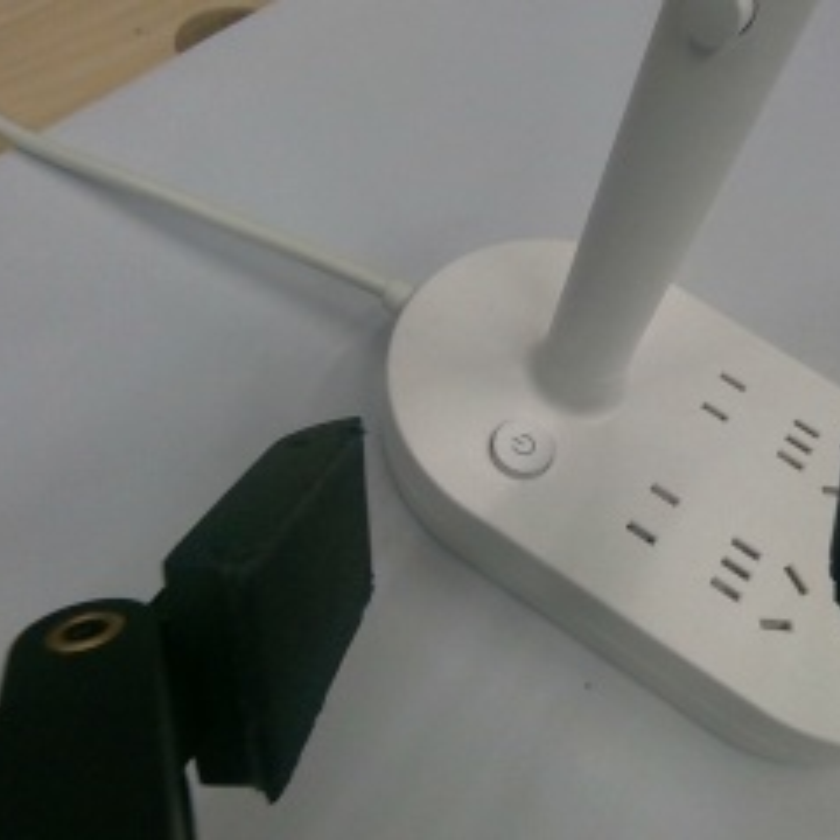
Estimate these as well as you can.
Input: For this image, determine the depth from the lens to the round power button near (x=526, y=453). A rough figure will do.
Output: 19 centimetres
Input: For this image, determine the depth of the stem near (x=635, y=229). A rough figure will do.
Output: 15 centimetres
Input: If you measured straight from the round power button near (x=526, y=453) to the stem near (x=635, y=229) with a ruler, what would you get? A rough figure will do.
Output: 7 centimetres
